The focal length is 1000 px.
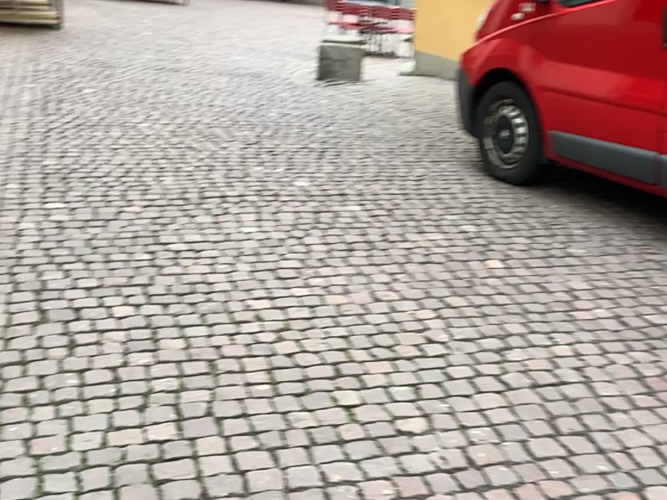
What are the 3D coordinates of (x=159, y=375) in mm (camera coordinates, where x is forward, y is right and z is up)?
(3425, -590, -429)

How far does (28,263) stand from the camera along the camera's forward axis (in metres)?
4.46

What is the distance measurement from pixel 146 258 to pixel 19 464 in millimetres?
1784

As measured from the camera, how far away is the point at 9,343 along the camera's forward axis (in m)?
3.67

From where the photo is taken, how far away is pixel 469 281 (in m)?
4.39

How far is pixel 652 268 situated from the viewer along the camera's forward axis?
4.66 meters

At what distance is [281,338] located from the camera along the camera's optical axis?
148 inches

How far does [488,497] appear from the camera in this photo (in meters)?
2.73

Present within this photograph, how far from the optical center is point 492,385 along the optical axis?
11.2 feet

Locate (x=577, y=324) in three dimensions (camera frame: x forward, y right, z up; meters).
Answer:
(3.98, 0.98, -0.30)

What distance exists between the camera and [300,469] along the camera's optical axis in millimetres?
2858

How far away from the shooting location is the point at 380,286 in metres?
4.30

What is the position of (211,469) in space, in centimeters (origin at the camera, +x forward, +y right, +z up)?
(284, -34, -62)
